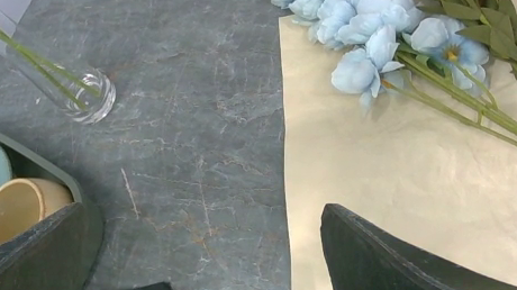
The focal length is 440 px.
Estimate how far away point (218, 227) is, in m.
0.42
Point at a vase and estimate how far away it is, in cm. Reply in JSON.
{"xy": [84, 94], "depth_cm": 52.5}
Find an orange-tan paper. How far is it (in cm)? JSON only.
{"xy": [460, 193], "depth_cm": 34.1}
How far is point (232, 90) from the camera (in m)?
0.48
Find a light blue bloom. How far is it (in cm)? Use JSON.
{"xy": [434, 38], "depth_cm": 35.3}
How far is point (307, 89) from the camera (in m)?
0.44
